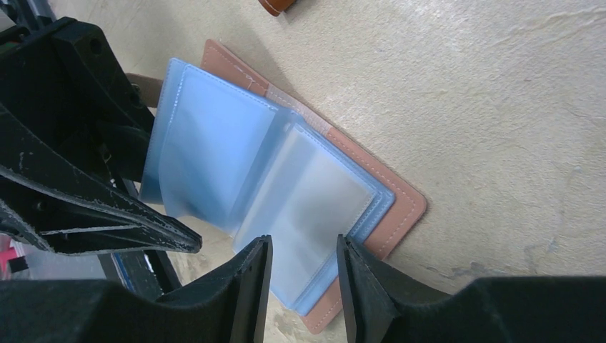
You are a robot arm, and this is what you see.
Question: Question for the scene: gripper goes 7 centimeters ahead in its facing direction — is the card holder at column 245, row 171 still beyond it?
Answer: no

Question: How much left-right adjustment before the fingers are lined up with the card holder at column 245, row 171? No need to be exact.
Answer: Estimate: 3 centimeters to the left.

